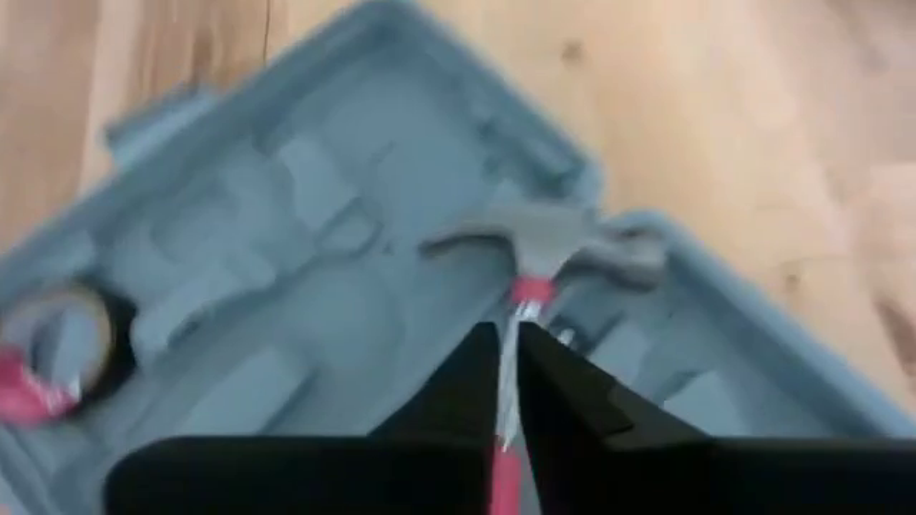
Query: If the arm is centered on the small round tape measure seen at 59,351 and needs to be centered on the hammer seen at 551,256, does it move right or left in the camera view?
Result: right
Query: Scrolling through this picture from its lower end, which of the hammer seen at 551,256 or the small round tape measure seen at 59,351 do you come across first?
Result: the small round tape measure
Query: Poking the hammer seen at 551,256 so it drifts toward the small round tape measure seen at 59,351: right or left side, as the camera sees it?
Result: right
